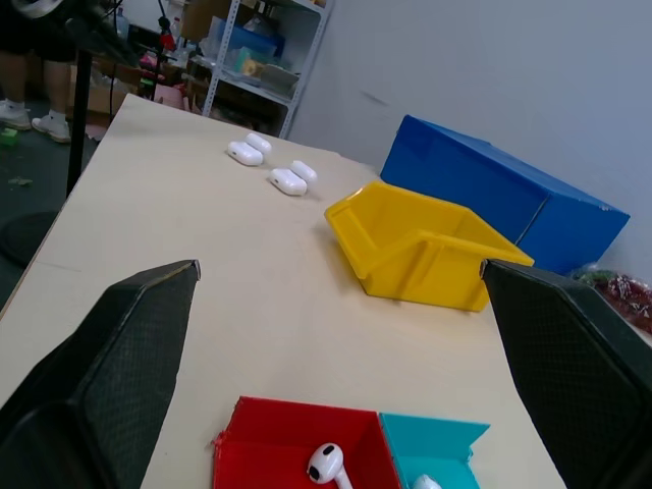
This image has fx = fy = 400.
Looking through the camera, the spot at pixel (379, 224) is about 46.9 cm away.
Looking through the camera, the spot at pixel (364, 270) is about 35.8 cm away.
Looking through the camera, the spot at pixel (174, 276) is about 8.3 cm away.
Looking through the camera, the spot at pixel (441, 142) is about 69.5 cm away.
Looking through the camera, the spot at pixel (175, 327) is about 8.4 cm away.
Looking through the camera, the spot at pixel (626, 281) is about 60.2 cm away.
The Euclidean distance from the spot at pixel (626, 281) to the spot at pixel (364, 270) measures 48.9 cm.
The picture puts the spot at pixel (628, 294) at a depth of 59.6 cm.
